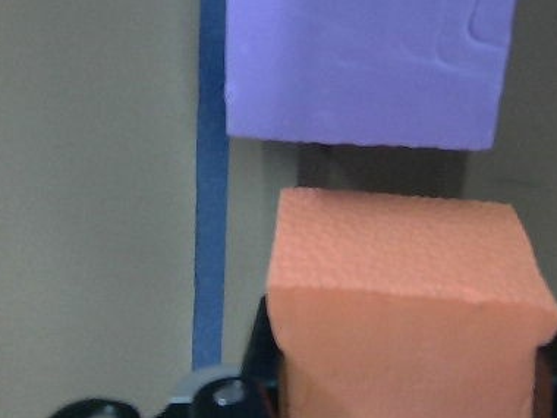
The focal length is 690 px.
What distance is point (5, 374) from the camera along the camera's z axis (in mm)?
251

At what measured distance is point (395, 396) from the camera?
14.0 cm

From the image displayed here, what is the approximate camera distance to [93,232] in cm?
23.0

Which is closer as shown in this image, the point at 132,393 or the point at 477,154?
the point at 477,154

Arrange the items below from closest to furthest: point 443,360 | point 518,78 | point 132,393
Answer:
point 443,360 < point 518,78 < point 132,393

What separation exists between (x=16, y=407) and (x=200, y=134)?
12.0 centimetres

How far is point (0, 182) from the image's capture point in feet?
0.745

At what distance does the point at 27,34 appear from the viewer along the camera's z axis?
0.210 metres

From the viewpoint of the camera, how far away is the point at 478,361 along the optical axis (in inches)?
5.33

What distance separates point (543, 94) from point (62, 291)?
0.167m

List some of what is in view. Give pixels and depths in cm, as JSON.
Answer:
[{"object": "orange block", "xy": [409, 326], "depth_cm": 13.5}]

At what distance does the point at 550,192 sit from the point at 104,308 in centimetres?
15.1

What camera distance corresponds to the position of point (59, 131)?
219 mm

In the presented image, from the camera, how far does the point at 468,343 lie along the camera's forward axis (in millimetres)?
134

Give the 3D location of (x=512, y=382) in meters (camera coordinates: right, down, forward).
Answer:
(0.047, 0.035, 0.136)

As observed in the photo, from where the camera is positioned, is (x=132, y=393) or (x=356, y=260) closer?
(x=356, y=260)

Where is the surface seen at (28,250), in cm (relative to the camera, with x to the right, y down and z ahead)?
(-8.1, 1.3, 23.4)

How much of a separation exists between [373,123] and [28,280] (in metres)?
0.143
